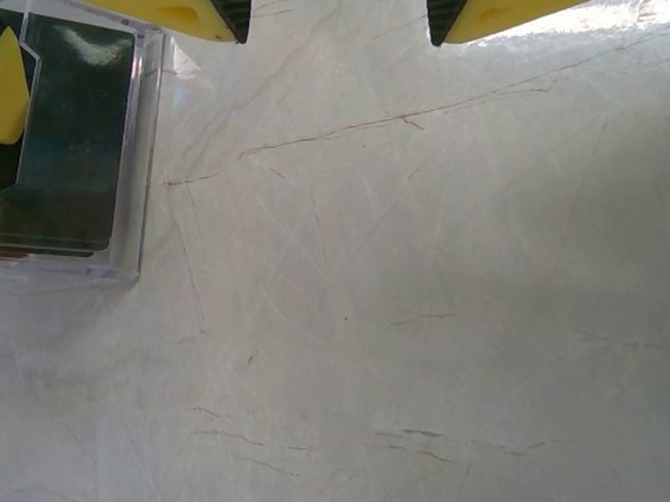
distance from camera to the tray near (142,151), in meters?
0.212

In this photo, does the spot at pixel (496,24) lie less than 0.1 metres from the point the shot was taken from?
Yes.

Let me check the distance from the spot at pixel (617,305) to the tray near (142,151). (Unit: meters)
0.176

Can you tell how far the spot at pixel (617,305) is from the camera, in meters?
0.108

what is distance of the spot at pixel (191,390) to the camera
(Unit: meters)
0.175

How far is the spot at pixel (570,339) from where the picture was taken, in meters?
0.112

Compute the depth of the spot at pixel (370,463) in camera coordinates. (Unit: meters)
0.135

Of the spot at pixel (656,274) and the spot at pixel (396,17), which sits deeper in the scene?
spot at pixel (396,17)

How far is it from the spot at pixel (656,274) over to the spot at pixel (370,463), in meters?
0.078

